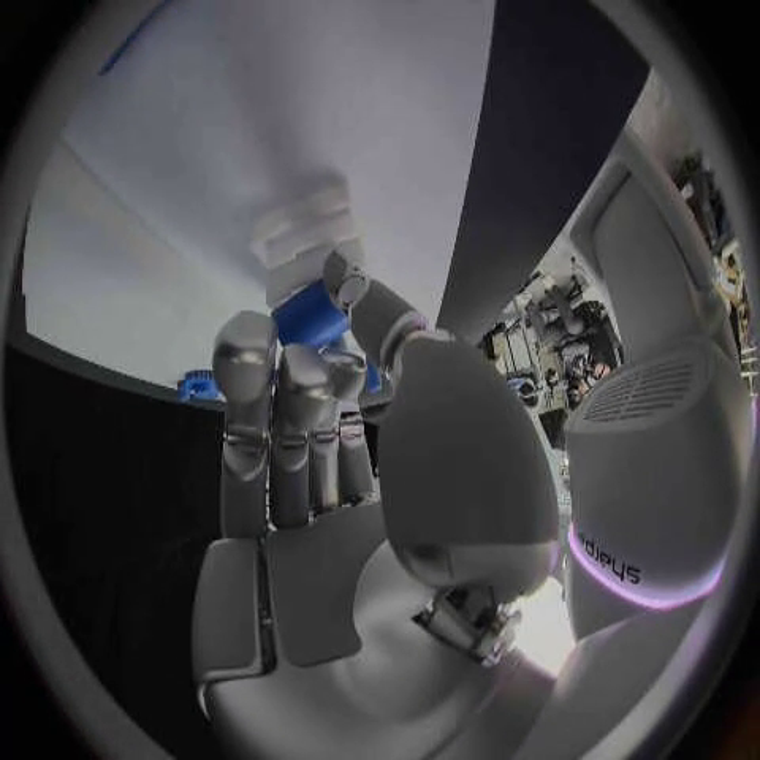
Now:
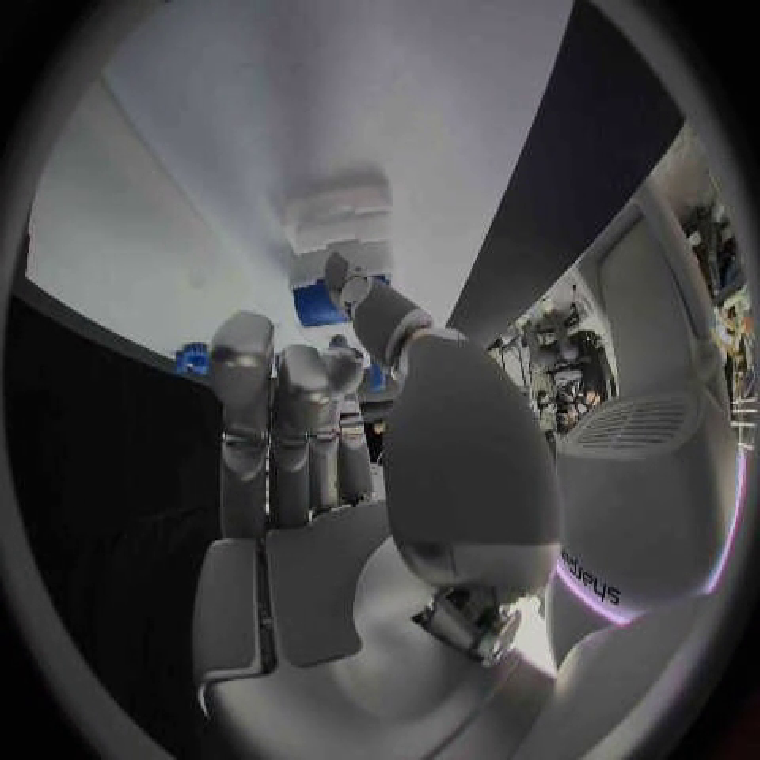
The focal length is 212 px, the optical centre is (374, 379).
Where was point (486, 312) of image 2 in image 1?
[477, 298]
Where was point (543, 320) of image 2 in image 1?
[545, 298]
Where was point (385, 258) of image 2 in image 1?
[357, 259]
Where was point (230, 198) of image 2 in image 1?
[199, 228]
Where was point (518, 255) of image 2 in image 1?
[500, 234]
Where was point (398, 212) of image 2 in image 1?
[363, 211]
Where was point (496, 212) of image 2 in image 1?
[468, 192]
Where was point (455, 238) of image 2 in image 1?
[428, 226]
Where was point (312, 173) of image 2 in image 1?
[271, 189]
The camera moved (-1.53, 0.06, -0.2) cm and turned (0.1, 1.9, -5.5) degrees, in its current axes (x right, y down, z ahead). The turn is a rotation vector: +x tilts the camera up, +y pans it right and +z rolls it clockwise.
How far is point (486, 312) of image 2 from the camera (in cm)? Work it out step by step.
Match in image 1: (477, 298)
Lens distortion: too large to triangulate
Depth by eye ~ 21.1 cm
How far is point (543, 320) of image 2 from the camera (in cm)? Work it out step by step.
Match in image 1: (545, 298)
Lens distortion: too large to triangulate
Depth by eye ~ 170.8 cm
